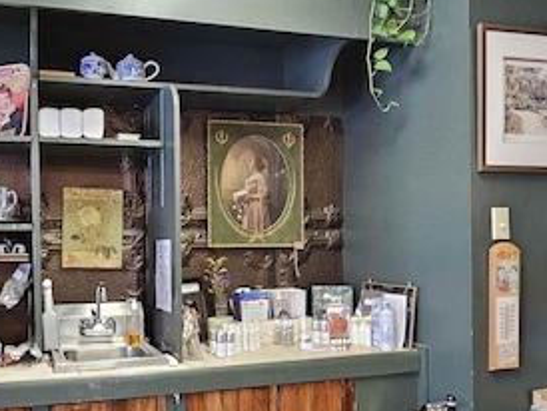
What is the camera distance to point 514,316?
2467mm

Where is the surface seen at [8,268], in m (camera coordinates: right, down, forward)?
(-1.23, 0.29, 2.49)

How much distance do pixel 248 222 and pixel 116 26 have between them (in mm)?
1147

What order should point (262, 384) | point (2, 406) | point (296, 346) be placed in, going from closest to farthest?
point (2, 406), point (262, 384), point (296, 346)

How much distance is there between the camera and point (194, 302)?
2760 millimetres

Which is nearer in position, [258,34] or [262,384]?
[262,384]

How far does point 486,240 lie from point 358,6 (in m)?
1.11

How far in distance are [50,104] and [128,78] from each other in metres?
0.45

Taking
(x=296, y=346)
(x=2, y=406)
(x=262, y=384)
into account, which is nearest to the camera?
(x=2, y=406)

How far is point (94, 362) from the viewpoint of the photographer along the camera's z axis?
2181 millimetres

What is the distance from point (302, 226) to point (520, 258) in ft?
3.36

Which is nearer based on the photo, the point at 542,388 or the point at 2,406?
the point at 2,406

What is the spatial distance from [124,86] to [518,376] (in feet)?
6.43

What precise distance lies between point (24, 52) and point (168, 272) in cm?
123

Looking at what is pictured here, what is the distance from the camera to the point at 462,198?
246 centimetres

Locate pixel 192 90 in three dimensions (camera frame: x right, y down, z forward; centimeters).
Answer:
(-37, -50, 257)

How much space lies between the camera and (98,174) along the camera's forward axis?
8.98 feet

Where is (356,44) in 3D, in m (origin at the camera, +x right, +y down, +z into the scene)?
(0.35, -0.74, 2.93)

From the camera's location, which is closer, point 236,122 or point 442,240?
point 442,240

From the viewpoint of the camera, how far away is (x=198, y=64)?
2.98 metres

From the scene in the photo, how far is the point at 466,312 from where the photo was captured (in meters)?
2.41

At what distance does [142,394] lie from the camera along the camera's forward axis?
2.06 meters

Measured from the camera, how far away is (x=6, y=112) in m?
2.37
